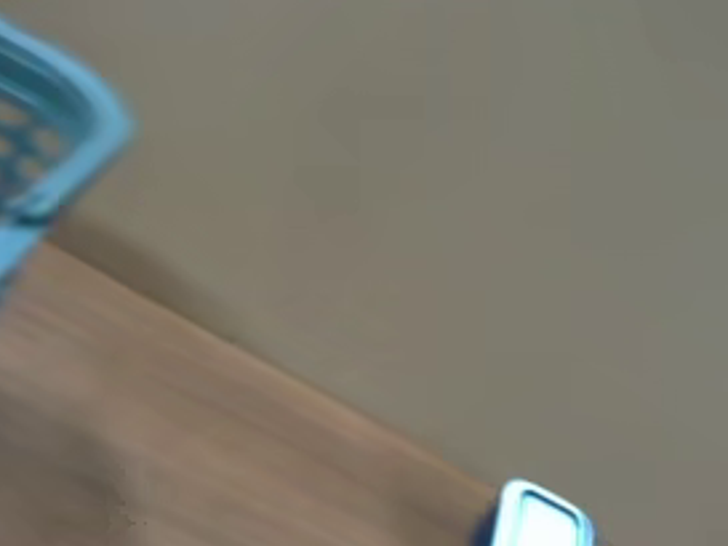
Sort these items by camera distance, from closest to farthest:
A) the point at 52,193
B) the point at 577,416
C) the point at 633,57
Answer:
the point at 52,193
the point at 633,57
the point at 577,416

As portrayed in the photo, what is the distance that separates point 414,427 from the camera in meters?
0.88

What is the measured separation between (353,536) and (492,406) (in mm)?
201

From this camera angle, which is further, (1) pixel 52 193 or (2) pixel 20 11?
(2) pixel 20 11

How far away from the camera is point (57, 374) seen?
28.44 inches

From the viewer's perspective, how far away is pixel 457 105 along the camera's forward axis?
0.73 meters

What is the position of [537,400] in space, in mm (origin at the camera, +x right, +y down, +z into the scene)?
(170, 125, 843)

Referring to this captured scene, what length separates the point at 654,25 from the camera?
66.7 cm

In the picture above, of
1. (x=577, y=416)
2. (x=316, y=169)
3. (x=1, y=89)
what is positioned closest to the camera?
(x=1, y=89)

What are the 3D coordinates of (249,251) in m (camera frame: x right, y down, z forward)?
(-0.107, -0.020, 0.825)

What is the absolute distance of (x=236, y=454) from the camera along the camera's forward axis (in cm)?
74.8

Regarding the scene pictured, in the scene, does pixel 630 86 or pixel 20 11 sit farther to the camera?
pixel 20 11

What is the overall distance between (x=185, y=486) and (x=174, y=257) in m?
0.24

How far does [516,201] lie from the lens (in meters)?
0.76

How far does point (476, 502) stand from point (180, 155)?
437mm

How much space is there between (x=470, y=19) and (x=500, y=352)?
31.4 cm

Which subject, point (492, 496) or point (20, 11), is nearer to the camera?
point (20, 11)

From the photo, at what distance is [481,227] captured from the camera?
2.536ft

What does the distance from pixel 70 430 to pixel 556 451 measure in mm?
461

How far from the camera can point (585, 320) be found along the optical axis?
2.610ft

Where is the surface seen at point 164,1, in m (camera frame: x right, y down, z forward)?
(-0.167, -0.229, 0.731)

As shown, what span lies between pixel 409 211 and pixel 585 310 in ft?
0.61

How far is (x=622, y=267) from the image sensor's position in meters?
0.77
